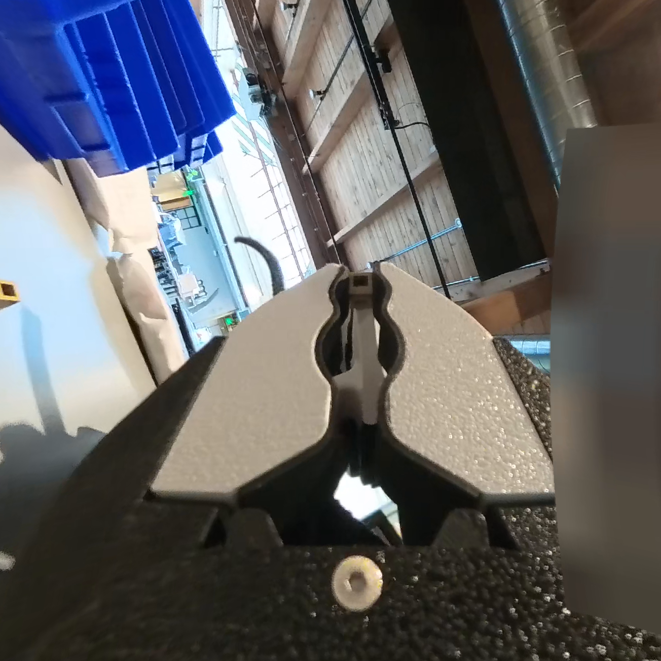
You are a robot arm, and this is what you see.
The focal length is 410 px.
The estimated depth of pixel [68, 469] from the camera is 18.9 cm.
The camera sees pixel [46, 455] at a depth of 17.4 cm.
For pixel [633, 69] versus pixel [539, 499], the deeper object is pixel [633, 69].
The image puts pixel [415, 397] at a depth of 7.9 cm.
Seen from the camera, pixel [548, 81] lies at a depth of 177.8 cm.
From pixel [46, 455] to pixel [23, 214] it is 14.4 cm.
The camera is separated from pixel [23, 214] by 23.9 cm.
